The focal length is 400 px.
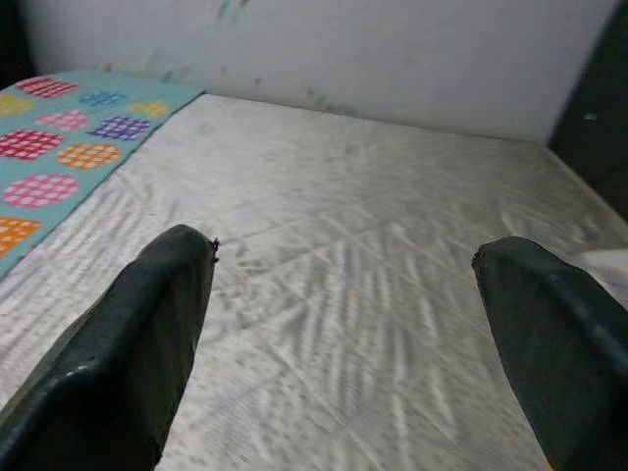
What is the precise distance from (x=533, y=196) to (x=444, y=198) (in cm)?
26.0

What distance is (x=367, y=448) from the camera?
1.485ft

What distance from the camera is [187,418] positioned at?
455 mm

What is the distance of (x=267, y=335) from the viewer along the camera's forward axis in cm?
56.4

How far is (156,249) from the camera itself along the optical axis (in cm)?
8.0

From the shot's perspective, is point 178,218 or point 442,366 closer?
point 442,366

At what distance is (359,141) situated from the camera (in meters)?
1.172

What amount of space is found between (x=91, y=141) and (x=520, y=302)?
3.539 ft

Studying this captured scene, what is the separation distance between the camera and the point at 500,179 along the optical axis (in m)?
1.091

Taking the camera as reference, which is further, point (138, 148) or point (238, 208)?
point (138, 148)

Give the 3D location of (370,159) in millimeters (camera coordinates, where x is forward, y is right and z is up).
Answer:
(1080, 151, 197)

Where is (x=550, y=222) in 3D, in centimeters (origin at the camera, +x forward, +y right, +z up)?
(93.8, 55.2, 2.5)

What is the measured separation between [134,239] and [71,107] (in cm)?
64.1

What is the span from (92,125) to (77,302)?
2.106 feet

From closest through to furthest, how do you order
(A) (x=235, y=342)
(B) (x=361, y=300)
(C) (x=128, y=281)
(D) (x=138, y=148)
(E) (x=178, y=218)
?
(C) (x=128, y=281) < (A) (x=235, y=342) < (B) (x=361, y=300) < (E) (x=178, y=218) < (D) (x=138, y=148)

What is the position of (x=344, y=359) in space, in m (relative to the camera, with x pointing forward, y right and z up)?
(0.546, 0.042, -0.172)

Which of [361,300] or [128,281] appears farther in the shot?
[361,300]

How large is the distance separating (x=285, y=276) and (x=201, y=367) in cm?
20.8

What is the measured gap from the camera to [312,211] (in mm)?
835

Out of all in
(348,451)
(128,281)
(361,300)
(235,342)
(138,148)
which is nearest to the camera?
(128,281)

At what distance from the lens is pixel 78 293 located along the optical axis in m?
0.583

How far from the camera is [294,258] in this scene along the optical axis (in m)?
0.706

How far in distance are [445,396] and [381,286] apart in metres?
0.208
